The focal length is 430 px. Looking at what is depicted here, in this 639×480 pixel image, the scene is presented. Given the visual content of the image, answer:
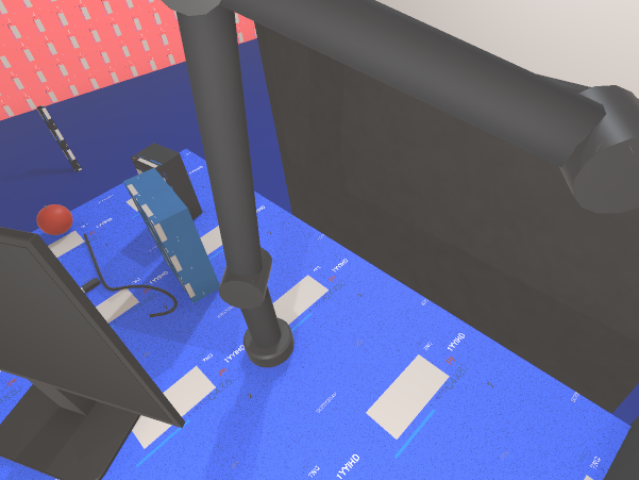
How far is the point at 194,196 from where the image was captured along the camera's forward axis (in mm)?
1011

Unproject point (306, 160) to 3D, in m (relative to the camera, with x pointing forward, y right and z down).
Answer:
(1.466, -0.042, -0.269)

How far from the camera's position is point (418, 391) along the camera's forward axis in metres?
0.681

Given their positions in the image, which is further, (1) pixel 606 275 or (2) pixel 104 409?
(1) pixel 606 275

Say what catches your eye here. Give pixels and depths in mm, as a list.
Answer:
- box [173,233]: 739 mm
- monitor [60,353]: 470 mm

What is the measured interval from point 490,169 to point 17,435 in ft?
3.302

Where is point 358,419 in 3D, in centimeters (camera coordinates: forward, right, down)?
(65.9, 6.0, 27.4)

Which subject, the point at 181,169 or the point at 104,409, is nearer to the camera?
the point at 104,409

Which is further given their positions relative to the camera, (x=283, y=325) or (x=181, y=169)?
(x=181, y=169)

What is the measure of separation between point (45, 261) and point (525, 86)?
36.5cm

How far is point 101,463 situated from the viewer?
2.111 ft

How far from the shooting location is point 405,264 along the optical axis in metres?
1.389

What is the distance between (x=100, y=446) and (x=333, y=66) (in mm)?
965

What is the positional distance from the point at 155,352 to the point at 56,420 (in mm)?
177

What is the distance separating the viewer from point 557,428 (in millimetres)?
620

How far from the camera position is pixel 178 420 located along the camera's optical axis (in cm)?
52.0

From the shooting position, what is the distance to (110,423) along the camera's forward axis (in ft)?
2.253

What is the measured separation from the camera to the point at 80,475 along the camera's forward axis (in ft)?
2.082
